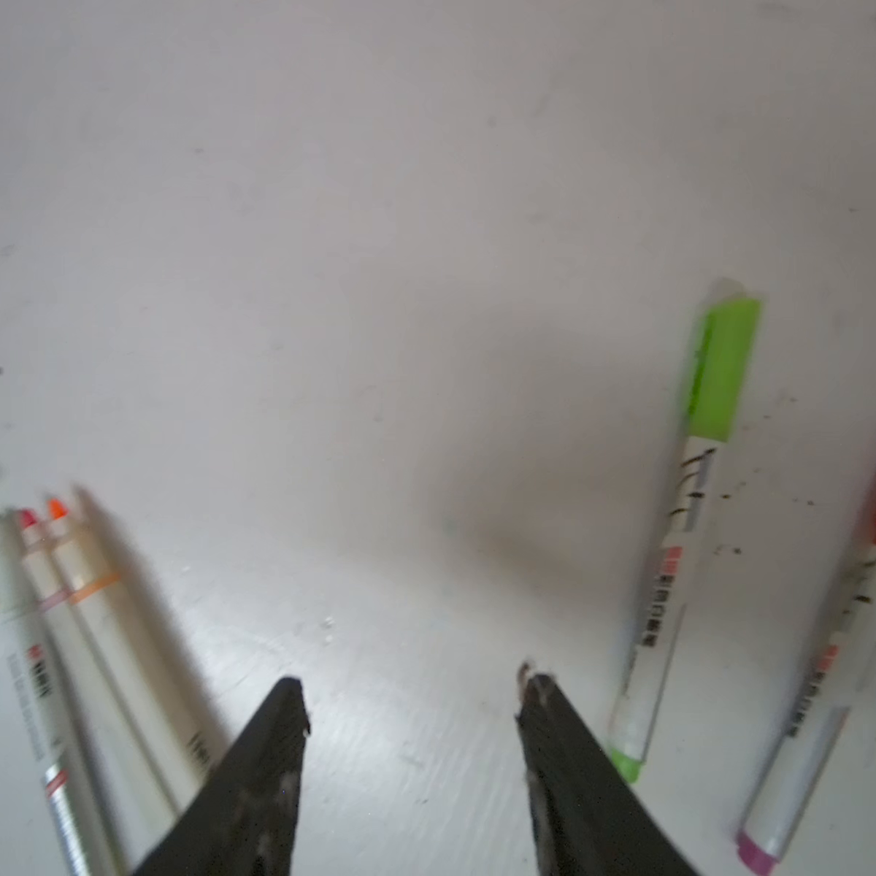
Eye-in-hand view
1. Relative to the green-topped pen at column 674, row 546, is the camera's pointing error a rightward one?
no
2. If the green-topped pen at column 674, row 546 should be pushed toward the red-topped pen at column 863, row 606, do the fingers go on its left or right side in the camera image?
left
